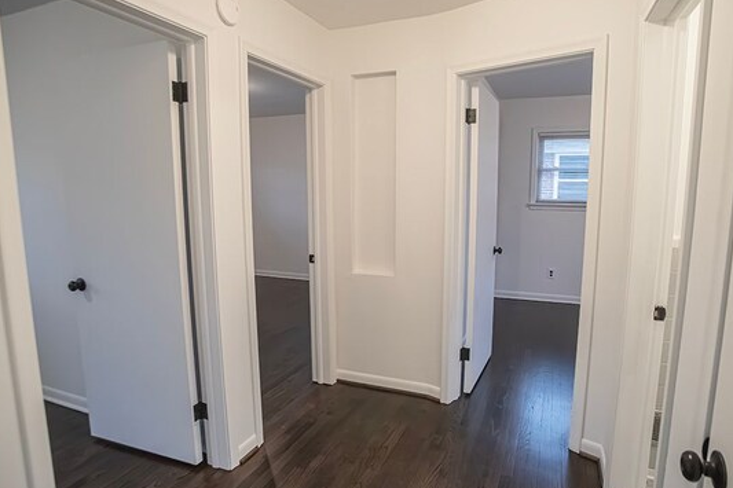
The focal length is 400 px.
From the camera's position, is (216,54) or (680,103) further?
(216,54)

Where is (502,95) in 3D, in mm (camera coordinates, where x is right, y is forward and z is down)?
(1636, 4604, -1773)

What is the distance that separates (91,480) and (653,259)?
109 inches

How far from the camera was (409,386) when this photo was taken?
8.98 ft

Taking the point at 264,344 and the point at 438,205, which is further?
the point at 264,344

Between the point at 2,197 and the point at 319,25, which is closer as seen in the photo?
the point at 2,197

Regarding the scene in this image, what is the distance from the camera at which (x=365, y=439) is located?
2.27 m

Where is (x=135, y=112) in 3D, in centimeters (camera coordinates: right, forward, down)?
(-105, 189, -60)

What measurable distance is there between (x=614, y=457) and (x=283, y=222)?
5.28 metres

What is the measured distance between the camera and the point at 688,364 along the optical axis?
82 centimetres

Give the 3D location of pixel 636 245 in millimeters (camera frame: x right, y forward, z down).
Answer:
(1131, 1578, 5)

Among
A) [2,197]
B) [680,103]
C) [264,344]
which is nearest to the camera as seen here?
[2,197]

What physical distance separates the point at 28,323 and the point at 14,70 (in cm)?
204

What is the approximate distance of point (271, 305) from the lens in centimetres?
494

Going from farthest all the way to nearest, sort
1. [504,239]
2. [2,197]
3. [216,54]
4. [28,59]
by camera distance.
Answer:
[504,239], [28,59], [216,54], [2,197]

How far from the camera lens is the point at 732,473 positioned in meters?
0.63

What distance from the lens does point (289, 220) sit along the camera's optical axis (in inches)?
244

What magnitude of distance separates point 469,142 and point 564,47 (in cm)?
75

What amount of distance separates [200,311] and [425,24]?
2.08 m

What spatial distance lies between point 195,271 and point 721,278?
1.93 metres

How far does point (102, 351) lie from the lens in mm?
2191

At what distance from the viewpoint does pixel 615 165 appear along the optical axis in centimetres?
179

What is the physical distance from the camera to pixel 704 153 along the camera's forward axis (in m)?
0.79
